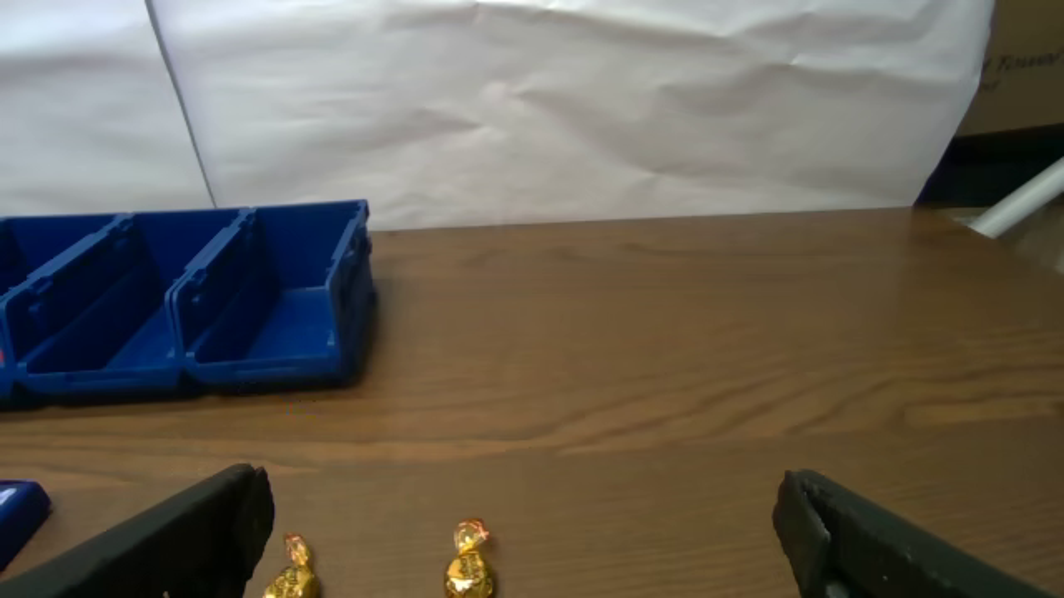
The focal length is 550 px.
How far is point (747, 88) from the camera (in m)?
0.559
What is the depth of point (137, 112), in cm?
52.2
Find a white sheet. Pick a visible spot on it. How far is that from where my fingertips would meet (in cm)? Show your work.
Where the fingertips would meet: pixel (530, 471), depth: about 9.9 cm
White sheet: pixel (549, 100), depth: about 54.8 cm
Ahead = object depth - fingertip depth = 54.8 - 9.9 = 44.9 cm
Right of the fingertips: about 2.0 cm
Down from the fingertips: about -23.6 cm
Total distance = sqrt(ahead^2 + right^2 + down^2) = sqrt(44.9^2 + 2.0^2 + (-23.6)^2) = 50.8 cm
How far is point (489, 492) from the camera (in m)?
0.300
